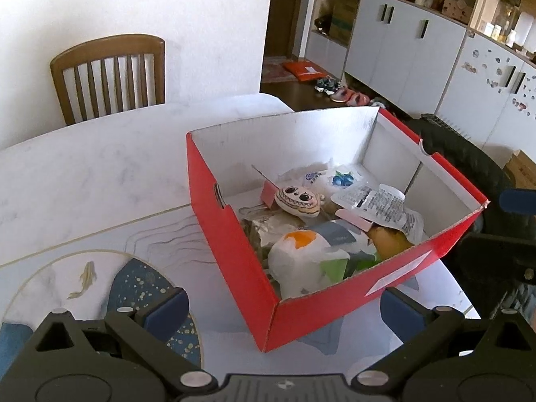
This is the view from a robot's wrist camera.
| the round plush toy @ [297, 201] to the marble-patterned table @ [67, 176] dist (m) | 0.356 |
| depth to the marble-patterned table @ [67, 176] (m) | 0.371 |
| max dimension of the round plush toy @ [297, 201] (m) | 0.053 |
